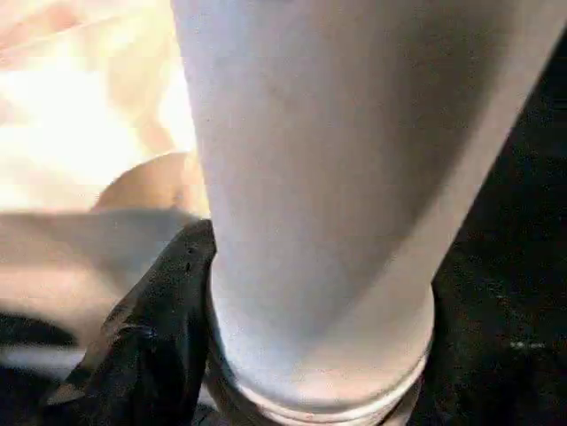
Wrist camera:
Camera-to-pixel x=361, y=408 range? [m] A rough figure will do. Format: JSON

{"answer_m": 0.08}

